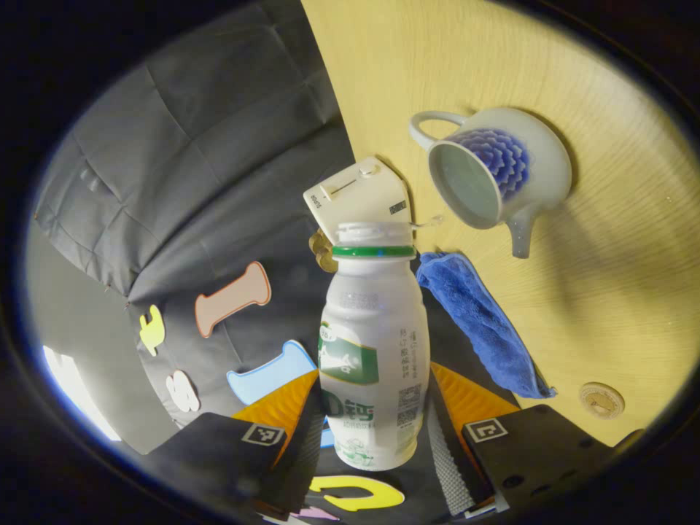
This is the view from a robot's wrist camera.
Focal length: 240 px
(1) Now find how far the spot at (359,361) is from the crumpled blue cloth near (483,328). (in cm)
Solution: 34.3
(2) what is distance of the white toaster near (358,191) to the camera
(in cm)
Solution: 39.7
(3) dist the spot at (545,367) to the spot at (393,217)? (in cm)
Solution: 40.5
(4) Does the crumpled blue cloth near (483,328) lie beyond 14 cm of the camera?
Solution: yep
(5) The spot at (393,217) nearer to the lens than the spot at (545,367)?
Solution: nope
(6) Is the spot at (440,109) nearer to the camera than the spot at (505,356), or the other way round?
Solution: spot at (440,109)
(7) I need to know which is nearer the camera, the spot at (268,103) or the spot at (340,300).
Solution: spot at (340,300)
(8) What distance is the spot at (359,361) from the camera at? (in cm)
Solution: 9.0
